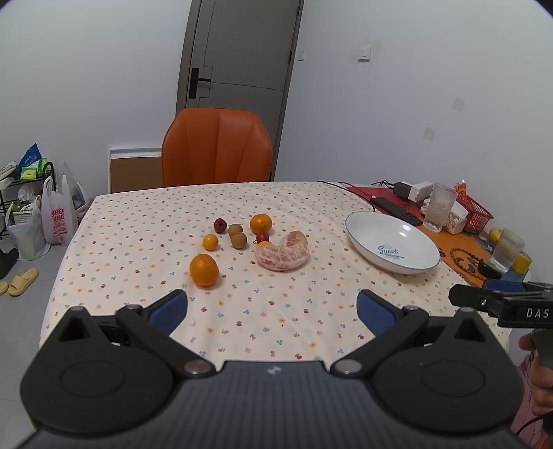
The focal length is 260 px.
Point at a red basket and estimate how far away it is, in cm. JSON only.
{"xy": [477, 219], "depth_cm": 66.0}
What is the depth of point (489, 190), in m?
0.714
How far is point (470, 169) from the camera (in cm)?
77.7
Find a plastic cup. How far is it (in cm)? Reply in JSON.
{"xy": [442, 198], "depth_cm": 58.0}
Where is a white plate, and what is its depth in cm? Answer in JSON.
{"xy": [394, 245], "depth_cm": 50.7}
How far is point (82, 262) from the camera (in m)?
0.319
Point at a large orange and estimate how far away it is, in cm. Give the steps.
Position in the image: (204, 270)
Edge pixels: (196, 255), (211, 285)
Apparent size = √((211 - 196)² + (285 - 255)²) = 34 px
Physical size ≈ 4.4 cm
Distance = focal length × physical size / apparent size = 260 × 4.4 / 34 = 33.6 cm
